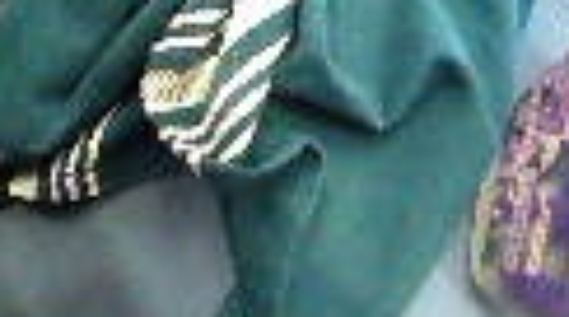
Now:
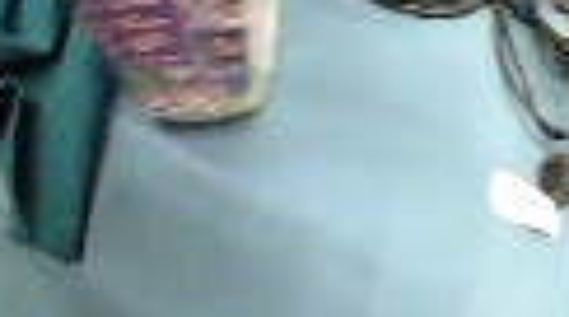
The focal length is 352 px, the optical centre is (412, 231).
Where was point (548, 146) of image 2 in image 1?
out of view
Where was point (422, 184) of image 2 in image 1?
out of view
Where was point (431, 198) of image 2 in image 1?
out of view
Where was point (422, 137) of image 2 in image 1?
out of view
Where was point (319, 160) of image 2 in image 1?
out of view
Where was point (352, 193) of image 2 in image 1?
out of view
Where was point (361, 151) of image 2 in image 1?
out of view
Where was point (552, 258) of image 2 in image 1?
out of view
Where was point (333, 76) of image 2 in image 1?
out of view
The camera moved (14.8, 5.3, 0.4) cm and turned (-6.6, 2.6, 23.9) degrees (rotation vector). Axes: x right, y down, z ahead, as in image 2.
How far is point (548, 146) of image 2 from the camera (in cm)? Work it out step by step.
Match in image 1: out of view, so can't triangulate
Depth by eye: about 21.2 cm
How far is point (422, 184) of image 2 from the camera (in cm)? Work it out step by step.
Match in image 1: out of view, so can't triangulate
Depth by eye: about 18.3 cm
